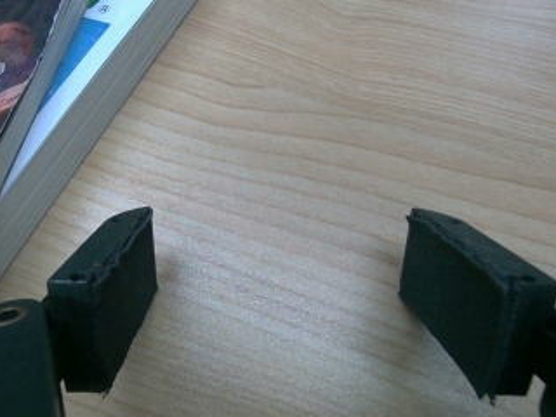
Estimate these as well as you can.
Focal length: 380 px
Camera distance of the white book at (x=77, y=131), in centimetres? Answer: 11.0 cm.
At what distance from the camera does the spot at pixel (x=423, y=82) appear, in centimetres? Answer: 14.1 cm or so.
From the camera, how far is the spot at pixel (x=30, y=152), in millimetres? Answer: It's roughly 96 mm from the lens.
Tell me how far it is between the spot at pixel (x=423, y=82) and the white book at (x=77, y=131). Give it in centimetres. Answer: Roughly 11.9 cm.
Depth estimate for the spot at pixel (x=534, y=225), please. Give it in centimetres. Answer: The depth is 11.9 cm.
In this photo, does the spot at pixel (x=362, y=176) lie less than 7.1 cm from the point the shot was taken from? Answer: nope
